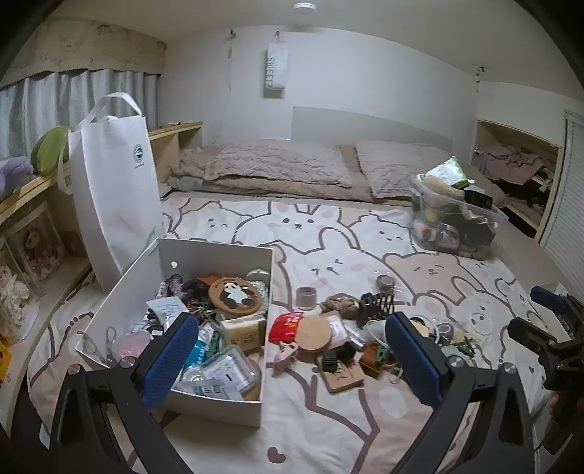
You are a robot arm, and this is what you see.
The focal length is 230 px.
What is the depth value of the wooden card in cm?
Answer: 31
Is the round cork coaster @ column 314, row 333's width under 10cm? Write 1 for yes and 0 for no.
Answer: 1
